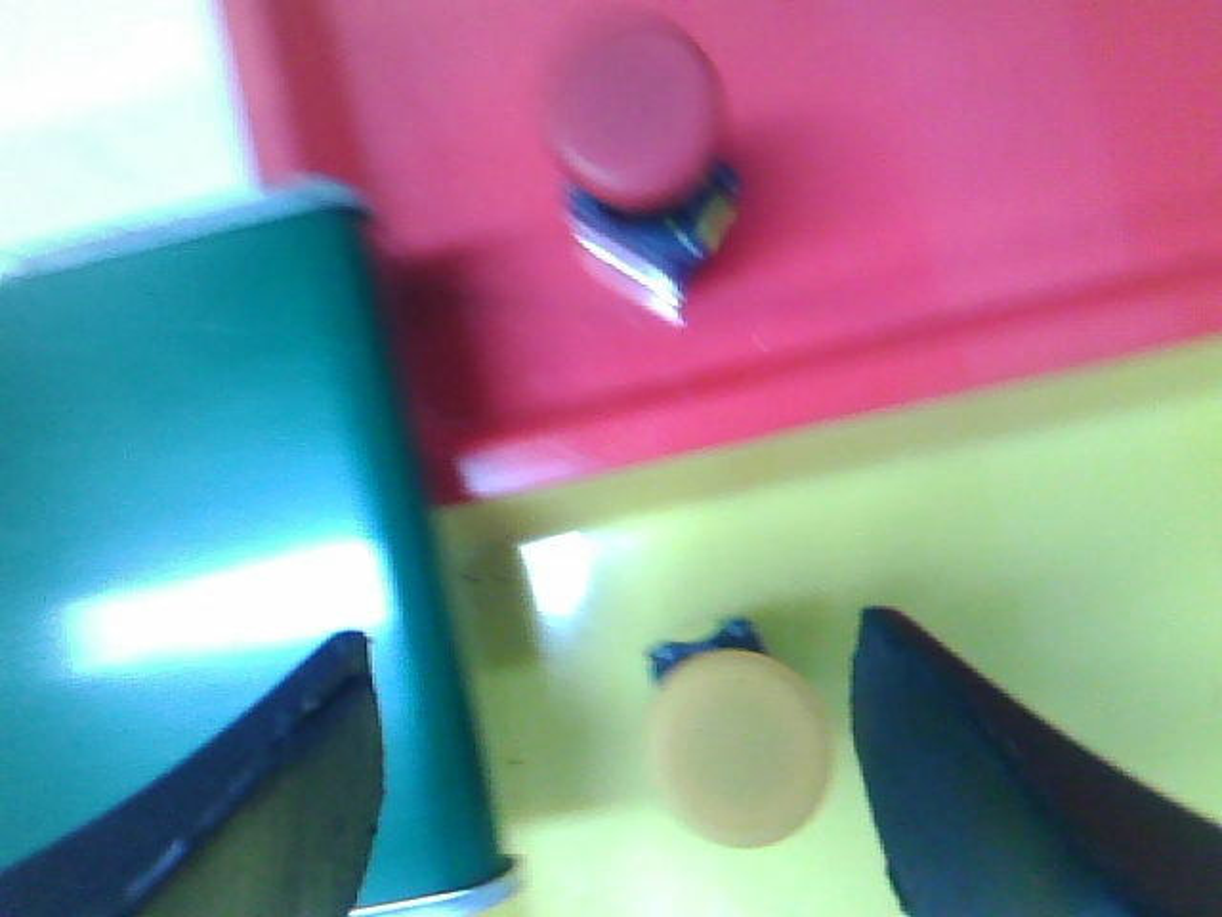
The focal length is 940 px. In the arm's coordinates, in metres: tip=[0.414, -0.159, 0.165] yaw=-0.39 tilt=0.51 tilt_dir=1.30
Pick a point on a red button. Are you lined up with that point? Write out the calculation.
Red button: pixel (634, 123)
Spot straight below the gripper: (660, 628)
Gap right in the picture ≈ 0.000 m
Gap up in the picture ≈ 0.107 m
Picture right, in the arm's axes = (cos(yaw), sin(yaw)) = (cos(-0.39), sin(-0.39)) = (0.925, -0.380)
Picture up, in the arm's axes = (-sin(yaw), cos(yaw)) = (0.380, 0.925)
Move = gap right × picture right + gap up × picture up = 0.000 × (0.925, -0.380) + 0.107 × (0.380, 0.925) = (0.041, 0.099) m
Goal = tip + move = (0.414, -0.159) + (0.041, 0.099) = (0.455, -0.060) m
Distance to move = √(0.041² + 0.099²) = 0.107 m
Lined up (within 0.02 m)? 0.107 ≥ 0.02, so no
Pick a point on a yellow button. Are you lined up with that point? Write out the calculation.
Yellow button: pixel (739, 740)
Spot straight below the gripper: (660, 628)
Gap right in the picture ≈ 0.017 m
Gap up in the picture ≈ -0.018 m
Picture right, in the arm's axes = (cos(yaw), sin(yaw)) = (cos(-0.39), sin(-0.39)) = (0.925, -0.380)
Picture up, in the arm's axes = (-sin(yaw), cos(yaw)) = (0.380, 0.925)
Move = gap right × picture right + gap up × picture up = 0.017 × (0.925, -0.380) + (-0.018) × (0.380, 0.925) = (0.009, -0.023) m
Goal = tip + move = (0.414, -0.159) + (0.009, -0.023) = (0.423, -0.182) m
Distance to move = √(0.009² + (-0.023)²) = 0.025 m
Lined up (within 0.02 m)? 0.025 ≥ 0.02, so no
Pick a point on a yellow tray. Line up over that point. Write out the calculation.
Yellow tray: pixel (1037, 520)
Spot straight below the gripper: (660, 628)
Gap right in the picture ≈ 0.105 m
Gap up in the picture ≈ 0.028 m
Picture right, in the arm's axes = (cos(yaw), sin(yaw)) = (cos(-0.39), sin(-0.39)) = (0.925, -0.380)
Picture up, in the arm's axes = (-sin(yaw), cos(yaw)) = (0.380, 0.925)
Move = gap right × picture right + gap up × picture up = 0.105 × (0.925, -0.380) + 0.028 × (0.380, 0.925) = (0.108, -0.014) m
Goal = tip + move = (0.414, -0.159) + (0.108, -0.014) = (0.522, -0.173) m
Distance to move = √(0.108² + (-0.014)²) = 0.109 m
Lined up before moving (within 0.02 m)? 0.109 ≥ 0.02, so no
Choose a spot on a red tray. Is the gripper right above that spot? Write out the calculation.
Red tray: pixel (982, 201)
Spot straight below the gripper: (660, 628)
Gap right in the picture ≈ 0.094 m
Gap up in the picture ≈ 0.118 m
Picture right, in the arm's axes = (cos(yaw), sin(yaw)) = (cos(-0.39), sin(-0.39)) = (0.925, -0.380)
Picture up, in the arm's axes = (-sin(yaw), cos(yaw)) = (0.380, 0.925)
Move = gap right × picture right + gap up × picture up = 0.094 × (0.925, -0.380) + 0.118 × (0.380, 0.925) = (0.132, 0.073) m
Goal = tip + move = (0.414, -0.159) + (0.132, 0.073) = (0.546, -0.086) m
Distance to move = √(0.132² + 0.073²) = 0.151 m
Lined up (within 0.02 m)? 0.151 ≥ 0.02, so no
